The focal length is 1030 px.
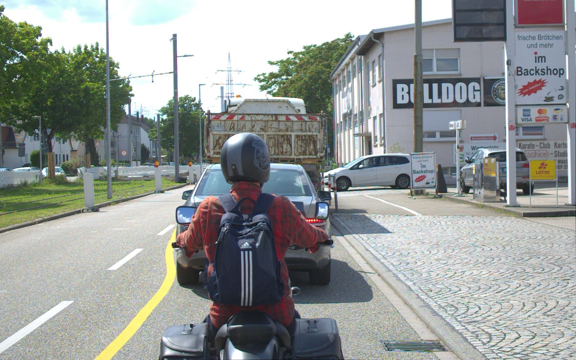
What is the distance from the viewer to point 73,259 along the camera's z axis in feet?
51.4

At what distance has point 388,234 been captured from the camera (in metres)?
19.8

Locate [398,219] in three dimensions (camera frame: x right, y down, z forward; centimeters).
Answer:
(263, 101, 2399)

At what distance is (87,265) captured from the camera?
14901 millimetres

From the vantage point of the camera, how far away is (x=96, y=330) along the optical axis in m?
9.24

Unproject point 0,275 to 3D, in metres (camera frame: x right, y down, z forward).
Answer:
(-3.85, 1.33, 13.86)

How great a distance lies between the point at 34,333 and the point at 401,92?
41.5m

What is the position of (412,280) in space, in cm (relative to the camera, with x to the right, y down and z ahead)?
(157, 129, 1278)

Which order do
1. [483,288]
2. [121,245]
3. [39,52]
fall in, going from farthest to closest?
1. [39,52]
2. [121,245]
3. [483,288]

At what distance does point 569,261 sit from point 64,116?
62447mm

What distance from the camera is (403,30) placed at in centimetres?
4951

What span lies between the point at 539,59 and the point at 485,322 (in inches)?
678

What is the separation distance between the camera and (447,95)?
4957 cm

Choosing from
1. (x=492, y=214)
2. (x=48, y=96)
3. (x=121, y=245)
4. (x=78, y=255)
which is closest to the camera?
(x=78, y=255)

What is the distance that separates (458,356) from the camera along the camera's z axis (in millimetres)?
8197

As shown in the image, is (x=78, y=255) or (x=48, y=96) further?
(x=48, y=96)

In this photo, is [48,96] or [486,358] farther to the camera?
[48,96]

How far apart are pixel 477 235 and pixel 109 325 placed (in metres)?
10.6

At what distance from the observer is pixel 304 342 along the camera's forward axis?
488cm

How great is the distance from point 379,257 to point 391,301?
435 cm

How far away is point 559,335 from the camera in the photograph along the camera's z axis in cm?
874

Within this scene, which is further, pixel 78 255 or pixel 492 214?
pixel 492 214

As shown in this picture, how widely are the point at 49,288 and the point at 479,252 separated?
677cm
